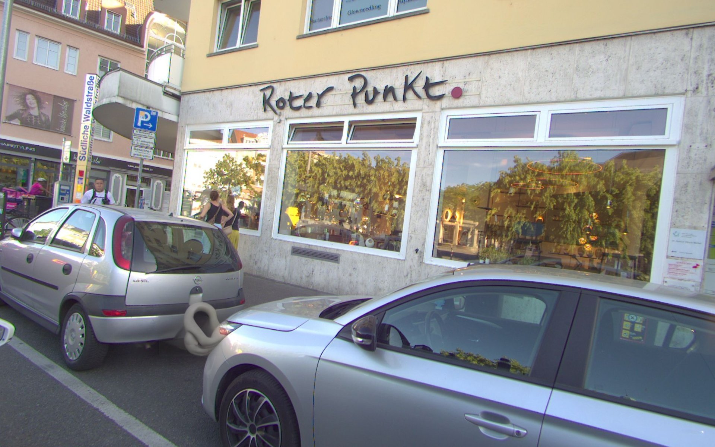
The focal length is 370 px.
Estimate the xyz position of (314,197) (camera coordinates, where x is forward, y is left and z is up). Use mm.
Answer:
(20022, 2420, 1890)

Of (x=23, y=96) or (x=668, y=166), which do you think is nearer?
(x=668, y=166)

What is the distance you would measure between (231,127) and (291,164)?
2.05 meters

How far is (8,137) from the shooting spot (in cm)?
2078

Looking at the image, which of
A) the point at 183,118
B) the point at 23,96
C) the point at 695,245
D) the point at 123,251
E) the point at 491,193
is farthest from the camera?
the point at 23,96

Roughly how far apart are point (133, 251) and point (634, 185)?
10897mm

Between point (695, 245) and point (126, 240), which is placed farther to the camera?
point (695, 245)

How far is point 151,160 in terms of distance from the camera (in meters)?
7.58

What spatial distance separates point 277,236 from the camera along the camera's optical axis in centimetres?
825

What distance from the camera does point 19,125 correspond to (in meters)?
21.0

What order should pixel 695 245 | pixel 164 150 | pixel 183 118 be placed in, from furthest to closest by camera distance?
pixel 164 150 > pixel 183 118 > pixel 695 245

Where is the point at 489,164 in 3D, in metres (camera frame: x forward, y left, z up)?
(11.19, -3.97, 2.04)

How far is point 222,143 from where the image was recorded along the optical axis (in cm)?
1111

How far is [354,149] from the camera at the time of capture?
7.23 meters

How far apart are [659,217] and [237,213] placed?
7.97 m

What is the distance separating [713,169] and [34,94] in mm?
29436

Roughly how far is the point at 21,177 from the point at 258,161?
53.5 feet

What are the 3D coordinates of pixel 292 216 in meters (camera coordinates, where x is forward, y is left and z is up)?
(8.68, 1.58, 0.38)

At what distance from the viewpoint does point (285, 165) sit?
817 centimetres

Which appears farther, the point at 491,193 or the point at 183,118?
the point at 491,193

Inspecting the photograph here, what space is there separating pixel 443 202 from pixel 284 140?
3.87 metres

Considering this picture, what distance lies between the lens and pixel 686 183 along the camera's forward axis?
4.69 m

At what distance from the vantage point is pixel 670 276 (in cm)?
476
